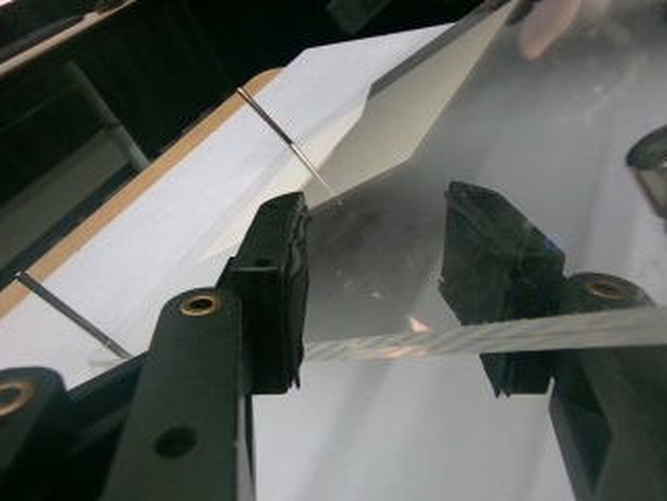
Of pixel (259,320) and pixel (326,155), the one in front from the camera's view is pixel (259,320).
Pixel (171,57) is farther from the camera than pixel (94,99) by 45 cm.
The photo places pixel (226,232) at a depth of 34 cm.
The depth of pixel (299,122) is 46 cm.
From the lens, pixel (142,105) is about 208 cm away.
